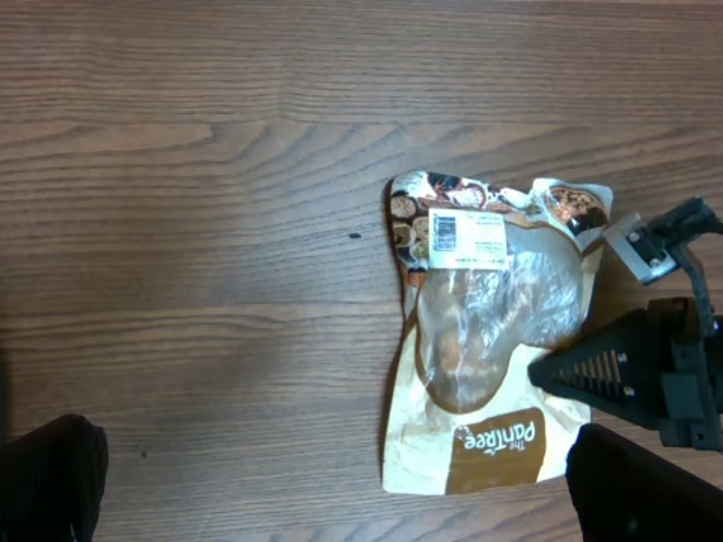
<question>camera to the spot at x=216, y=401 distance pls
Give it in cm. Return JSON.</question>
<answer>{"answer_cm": 32.7}</answer>
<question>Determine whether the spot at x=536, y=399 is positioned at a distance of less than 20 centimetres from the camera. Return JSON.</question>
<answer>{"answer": false}</answer>
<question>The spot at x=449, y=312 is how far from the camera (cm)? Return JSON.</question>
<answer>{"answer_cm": 35.1}</answer>
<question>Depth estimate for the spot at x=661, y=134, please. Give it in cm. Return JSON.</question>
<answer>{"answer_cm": 39.3}</answer>
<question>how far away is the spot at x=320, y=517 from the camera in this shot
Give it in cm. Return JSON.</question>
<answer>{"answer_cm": 34.4}</answer>
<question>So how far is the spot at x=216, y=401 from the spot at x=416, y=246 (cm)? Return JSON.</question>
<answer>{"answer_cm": 17.3}</answer>
